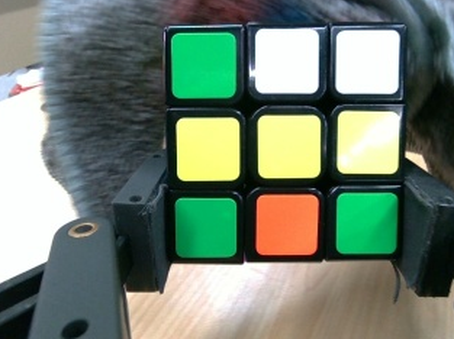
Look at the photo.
the cube at pixel x=287, y=47 span across (mm): 20
depth of the cube at pixel x=287, y=47 (mm): 80
